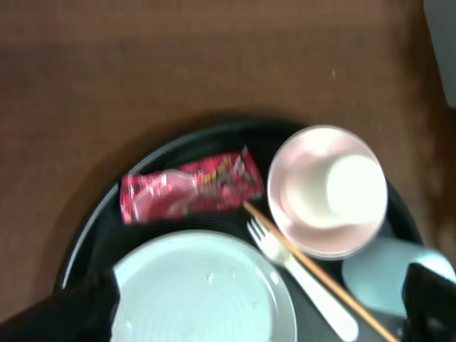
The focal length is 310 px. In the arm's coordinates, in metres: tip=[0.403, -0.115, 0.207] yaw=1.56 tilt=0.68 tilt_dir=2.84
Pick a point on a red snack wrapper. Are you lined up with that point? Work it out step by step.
Red snack wrapper: at (191, 185)
Going straight down, the gripper lands at: (211, 246)
Error right in the image ≈ -0.022 m
Error up in the image ≈ 0.057 m
Image right, in the arm's axes = (cos(yaw), sin(yaw)) = (cos(1.56), sin(1.56)) = (0.011, 1.000)
Image up, in the arm's axes = (-sin(yaw), cos(yaw)) = (-1.000, 0.011)
Move = error right * image right + error up * image up = -0.022 * (0.011, 1.000) + 0.057 * (-1.000, 0.011) = (-0.057, -0.021) m
Target = tip + move = (0.403, -0.115) + (-0.057, -0.021) = (0.346, -0.136) m
Length of the move = sqrt((-0.057)^2 + (-0.021)^2) = 0.061 m
Lined up (within 0.02 m)? 0.061 >= 0.02, so no
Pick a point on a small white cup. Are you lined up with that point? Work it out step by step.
Small white cup: at (352, 185)
Going straight down, the gripper lands at: (211, 246)
Error right in the image ≈ 0.105 m
Error up in the image ≈ 0.051 m
Image right, in the arm's axes = (cos(yaw), sin(yaw)) = (cos(1.56), sin(1.56)) = (0.011, 1.000)
Image up, in the arm's axes = (-sin(yaw), cos(yaw)) = (-1.000, 0.011)
Move = error right * image right + error up * image up = 0.105 * (0.011, 1.000) + 0.051 * (-1.000, 0.011) = (-0.050, 0.106) m
Target = tip + move = (0.403, -0.115) + (-0.050, 0.106) = (0.353, -0.009) m
Length of the move = sqrt((-0.050)^2 + 0.106^2) = 0.117 m
Lined up (within 0.02 m)? 0.117 >= 0.02, so no
